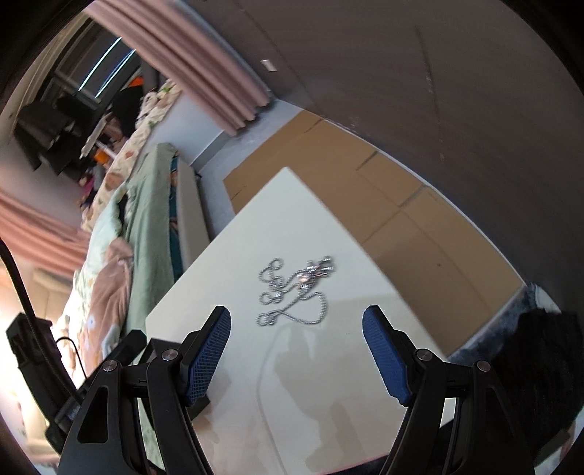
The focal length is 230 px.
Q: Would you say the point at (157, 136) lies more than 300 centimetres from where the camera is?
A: no
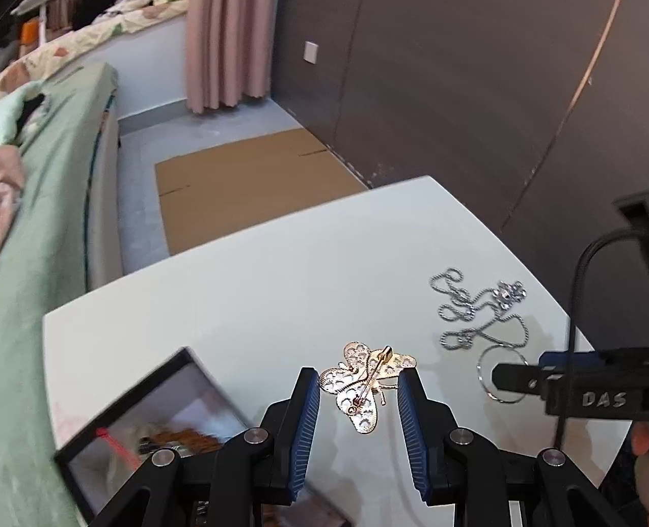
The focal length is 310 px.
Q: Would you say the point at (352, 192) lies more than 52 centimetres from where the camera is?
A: yes
